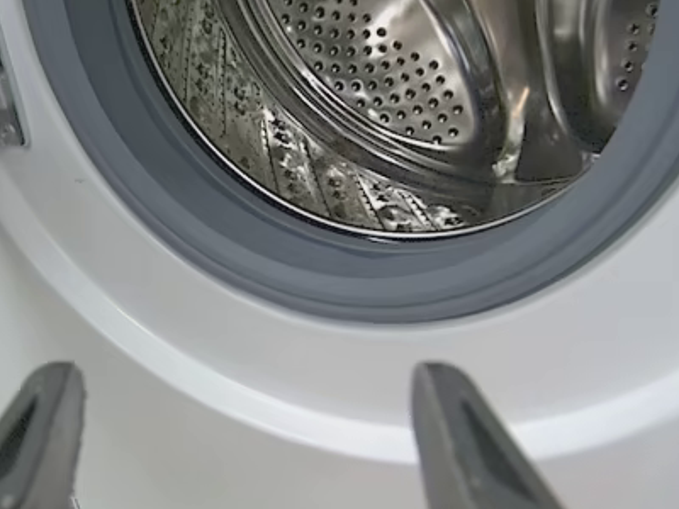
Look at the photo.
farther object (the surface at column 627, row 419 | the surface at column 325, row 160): the surface at column 325, row 160
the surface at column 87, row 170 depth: 0.491 metres
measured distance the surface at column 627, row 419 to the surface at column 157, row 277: 0.273 metres
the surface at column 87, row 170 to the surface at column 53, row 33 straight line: 0.080 metres
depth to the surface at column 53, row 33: 0.453 metres
